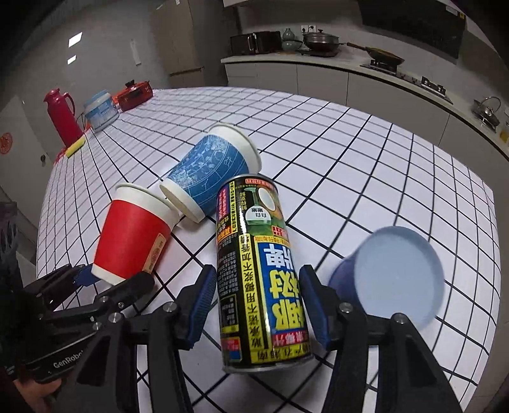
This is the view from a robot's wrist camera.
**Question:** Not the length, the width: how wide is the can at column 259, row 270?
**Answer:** 46 mm.

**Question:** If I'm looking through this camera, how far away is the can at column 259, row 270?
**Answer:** 101 mm.

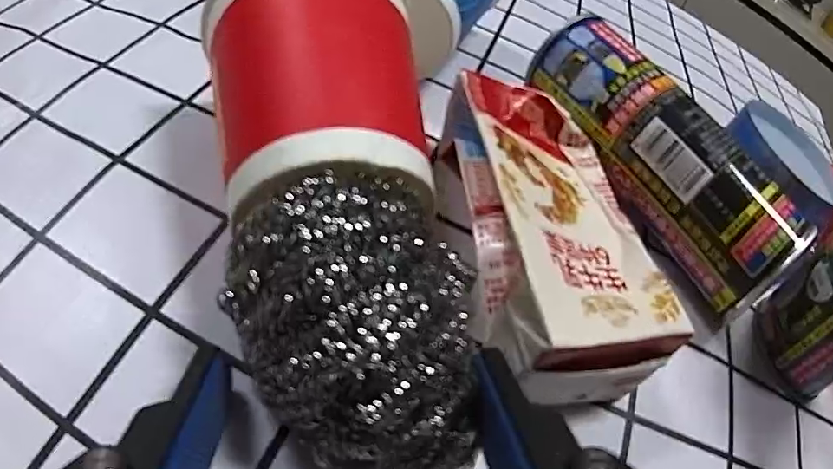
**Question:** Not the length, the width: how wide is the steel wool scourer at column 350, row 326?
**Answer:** 47 mm.

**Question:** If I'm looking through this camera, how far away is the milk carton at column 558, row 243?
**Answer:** 132 mm.

